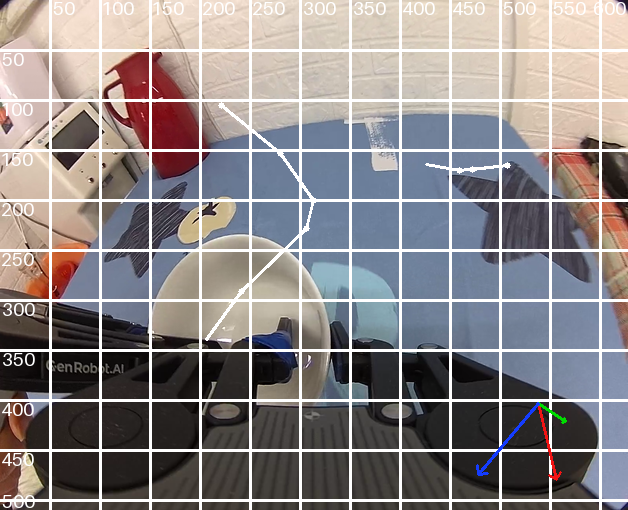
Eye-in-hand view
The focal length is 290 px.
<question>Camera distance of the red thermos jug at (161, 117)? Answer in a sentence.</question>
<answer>Measured from the camera, the red thermos jug at (161, 117) is 49.3 cm away.</answer>
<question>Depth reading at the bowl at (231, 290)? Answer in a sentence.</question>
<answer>In camera coordinates, the bowl at (231, 290) has a depth of 15.9 cm.</answer>
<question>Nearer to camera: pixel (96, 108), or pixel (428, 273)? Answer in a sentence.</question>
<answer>Of pixel (96, 108) and pixel (428, 273), nearest the camera position is pixel (428, 273).</answer>
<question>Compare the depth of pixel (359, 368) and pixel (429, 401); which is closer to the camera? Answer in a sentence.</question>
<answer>Between pixel (359, 368) and pixel (429, 401), the lens is nearest to pixel (429, 401).</answer>
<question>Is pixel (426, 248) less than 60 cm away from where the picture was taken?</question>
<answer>yes</answer>
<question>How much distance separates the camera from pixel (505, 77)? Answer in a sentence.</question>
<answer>In this image, the depth of pixel (505, 77) is roughly 41.3 cm.</answer>
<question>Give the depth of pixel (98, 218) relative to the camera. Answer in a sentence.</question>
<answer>The scene depth at pixel (98, 218) is 62.1 cm.</answer>
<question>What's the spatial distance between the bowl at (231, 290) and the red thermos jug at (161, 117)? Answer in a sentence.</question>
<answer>The real-world distance between the bowl at (231, 290) and the red thermos jug at (161, 117) is approximately 52.3 cm.</answer>
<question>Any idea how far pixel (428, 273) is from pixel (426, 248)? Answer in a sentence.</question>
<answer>The distance separating pixel (428, 273) and pixel (426, 248) is roughly 3.4 cm.</answer>
